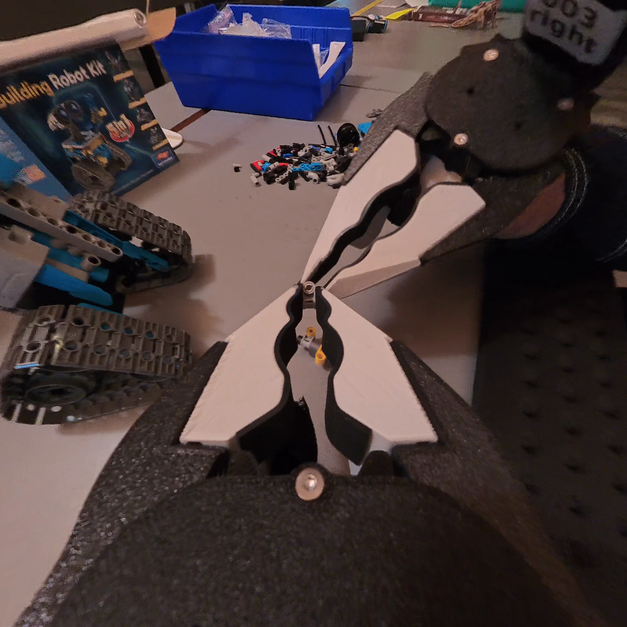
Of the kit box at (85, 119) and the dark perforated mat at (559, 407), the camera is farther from the kit box.
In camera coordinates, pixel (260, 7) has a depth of 495 mm.
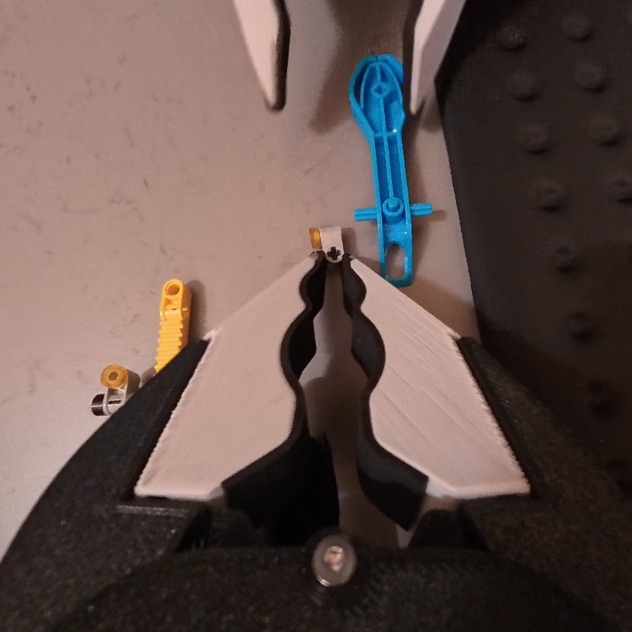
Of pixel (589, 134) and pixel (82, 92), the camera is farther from pixel (82, 92).
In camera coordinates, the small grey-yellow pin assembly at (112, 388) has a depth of 142 mm.
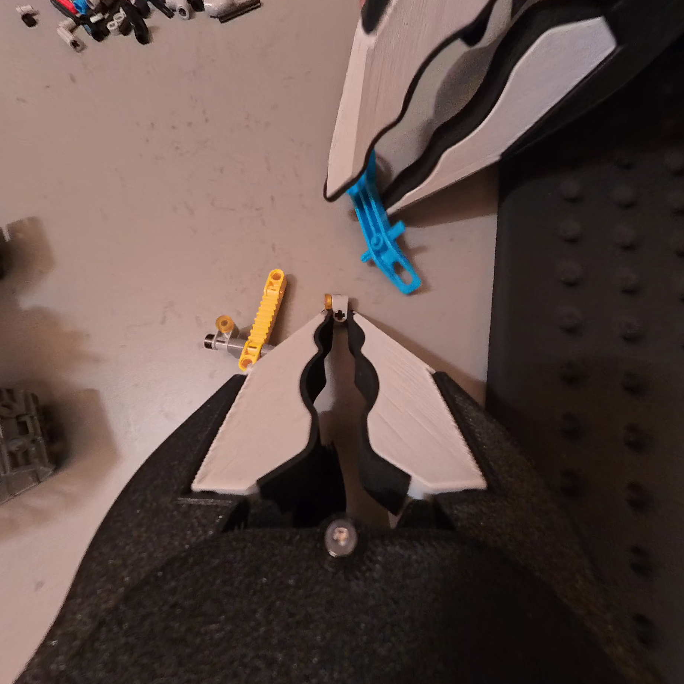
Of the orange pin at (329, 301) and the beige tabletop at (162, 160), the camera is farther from the beige tabletop.
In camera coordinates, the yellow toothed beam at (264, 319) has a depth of 148 mm.
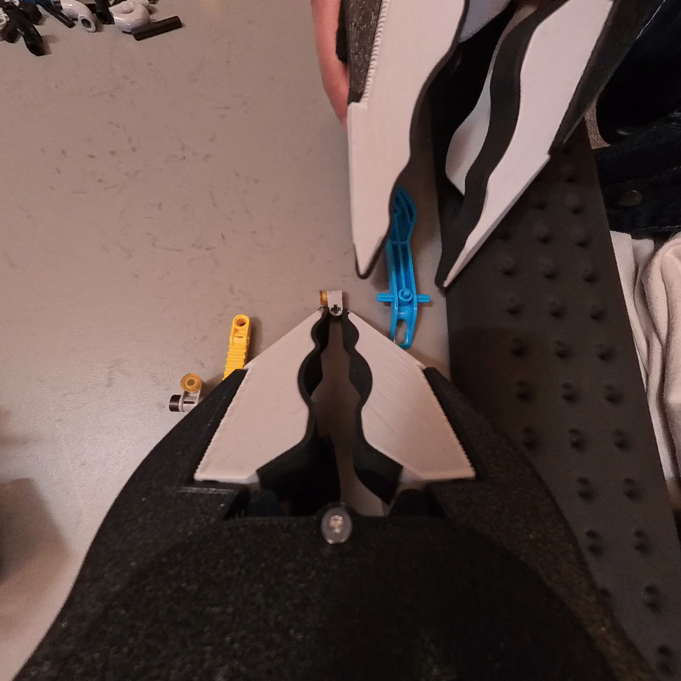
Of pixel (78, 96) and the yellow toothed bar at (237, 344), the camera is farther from pixel (78, 96).
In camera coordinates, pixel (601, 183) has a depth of 228 mm.
